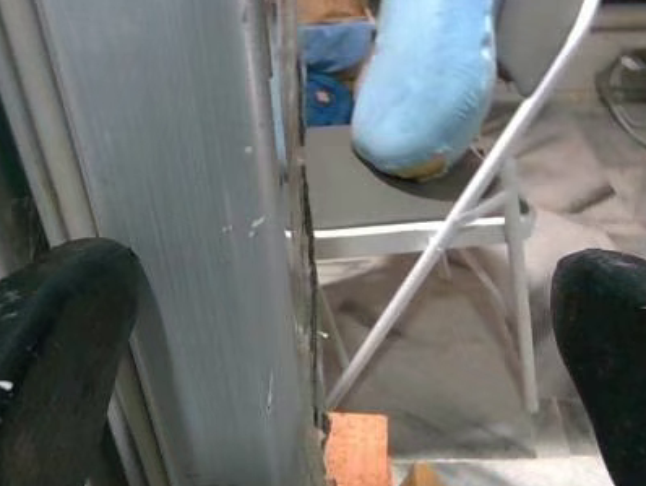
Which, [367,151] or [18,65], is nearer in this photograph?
[18,65]

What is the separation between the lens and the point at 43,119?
0.088m

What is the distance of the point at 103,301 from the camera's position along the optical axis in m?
0.086

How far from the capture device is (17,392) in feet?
0.210

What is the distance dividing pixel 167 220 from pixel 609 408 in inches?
2.67

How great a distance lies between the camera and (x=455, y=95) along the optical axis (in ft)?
2.968

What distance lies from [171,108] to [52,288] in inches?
1.38

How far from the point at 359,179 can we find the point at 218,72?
87.2 centimetres

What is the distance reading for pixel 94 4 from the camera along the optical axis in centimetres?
8.5

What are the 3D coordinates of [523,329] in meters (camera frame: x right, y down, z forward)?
(0.293, 0.126, 0.981)

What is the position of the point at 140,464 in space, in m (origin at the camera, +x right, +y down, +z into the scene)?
(-0.037, 0.044, 0.132)

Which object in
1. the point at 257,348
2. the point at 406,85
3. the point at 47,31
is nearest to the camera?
the point at 47,31

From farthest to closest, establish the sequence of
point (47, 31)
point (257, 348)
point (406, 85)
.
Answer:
point (406, 85)
point (257, 348)
point (47, 31)

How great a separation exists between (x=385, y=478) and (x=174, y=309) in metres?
0.793

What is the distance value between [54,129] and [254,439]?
0.072m

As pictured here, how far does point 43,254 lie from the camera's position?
86 mm

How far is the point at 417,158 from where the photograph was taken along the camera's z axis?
3.046 feet

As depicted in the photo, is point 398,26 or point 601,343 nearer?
point 601,343

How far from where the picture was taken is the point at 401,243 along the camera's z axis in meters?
0.910

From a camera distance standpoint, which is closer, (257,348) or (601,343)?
(601,343)

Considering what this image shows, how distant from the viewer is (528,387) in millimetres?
1022

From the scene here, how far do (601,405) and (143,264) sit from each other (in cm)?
6.8

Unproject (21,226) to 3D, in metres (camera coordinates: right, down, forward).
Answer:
(-0.045, -0.002, 0.097)
